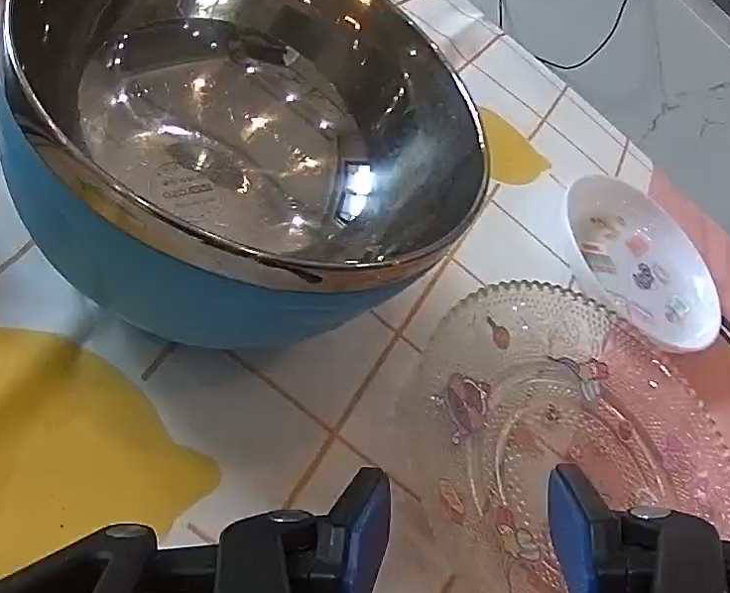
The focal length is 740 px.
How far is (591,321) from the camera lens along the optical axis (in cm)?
28.6

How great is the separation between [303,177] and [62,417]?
87 millimetres

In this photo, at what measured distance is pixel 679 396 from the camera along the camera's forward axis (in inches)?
11.41

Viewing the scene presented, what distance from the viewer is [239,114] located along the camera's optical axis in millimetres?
192

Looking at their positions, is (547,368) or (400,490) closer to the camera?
(400,490)

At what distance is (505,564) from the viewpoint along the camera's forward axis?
20.3 centimetres

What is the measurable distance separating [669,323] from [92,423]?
0.817 ft

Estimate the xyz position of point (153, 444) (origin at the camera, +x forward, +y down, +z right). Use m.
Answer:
(0.175, 0.036, -0.053)

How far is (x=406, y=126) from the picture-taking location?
0.660 feet

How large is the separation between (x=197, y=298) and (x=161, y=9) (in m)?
0.089

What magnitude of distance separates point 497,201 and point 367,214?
0.421 ft

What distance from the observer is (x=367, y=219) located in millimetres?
190

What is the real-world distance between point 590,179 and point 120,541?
288 millimetres

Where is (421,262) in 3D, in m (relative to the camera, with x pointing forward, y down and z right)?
(0.152, -0.007, 0.011)

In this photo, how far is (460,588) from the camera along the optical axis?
192 mm

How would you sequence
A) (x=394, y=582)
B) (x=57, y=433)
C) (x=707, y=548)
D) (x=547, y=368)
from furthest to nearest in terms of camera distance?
(x=547, y=368) > (x=394, y=582) > (x=57, y=433) > (x=707, y=548)

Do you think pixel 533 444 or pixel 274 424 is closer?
pixel 274 424

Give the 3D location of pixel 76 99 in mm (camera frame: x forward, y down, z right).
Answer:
(167, -47, -71)

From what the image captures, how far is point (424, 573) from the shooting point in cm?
18.9

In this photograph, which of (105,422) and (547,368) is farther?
(547,368)

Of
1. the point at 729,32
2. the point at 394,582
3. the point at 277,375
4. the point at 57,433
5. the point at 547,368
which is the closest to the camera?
the point at 57,433

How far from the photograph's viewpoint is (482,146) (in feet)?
0.616

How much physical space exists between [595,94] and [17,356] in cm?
132.8
